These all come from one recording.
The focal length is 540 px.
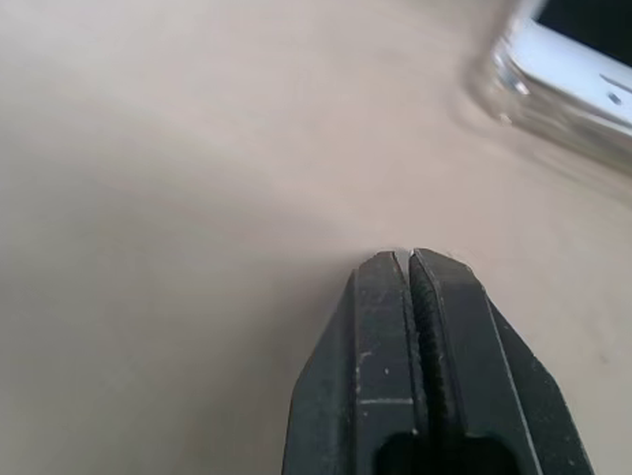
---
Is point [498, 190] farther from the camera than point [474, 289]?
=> yes
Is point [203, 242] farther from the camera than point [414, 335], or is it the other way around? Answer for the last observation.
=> point [203, 242]
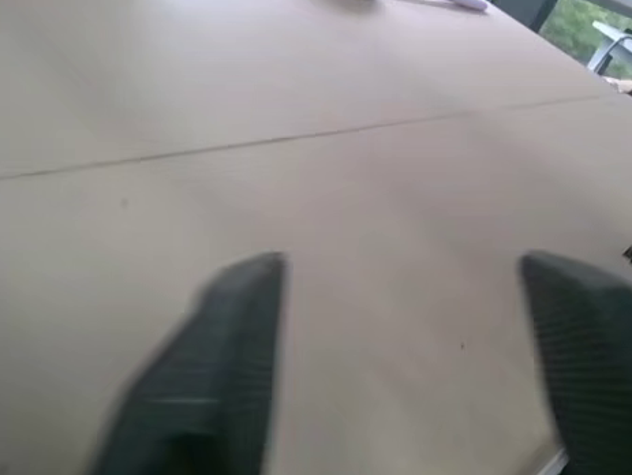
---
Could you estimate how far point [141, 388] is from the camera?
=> 6.8 centimeters
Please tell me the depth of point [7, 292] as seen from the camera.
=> 14.3 centimeters
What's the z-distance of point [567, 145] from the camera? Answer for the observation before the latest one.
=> 11.3 centimeters
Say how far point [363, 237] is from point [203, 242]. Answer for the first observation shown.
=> 3.2 centimeters
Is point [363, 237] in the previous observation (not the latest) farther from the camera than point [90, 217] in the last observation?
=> no
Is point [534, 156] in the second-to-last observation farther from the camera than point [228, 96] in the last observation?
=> no
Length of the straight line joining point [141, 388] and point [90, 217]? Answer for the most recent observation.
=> 11.9 centimeters
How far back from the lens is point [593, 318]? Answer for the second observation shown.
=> 7.2 centimeters
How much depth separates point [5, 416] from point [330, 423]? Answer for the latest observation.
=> 2.6 centimeters
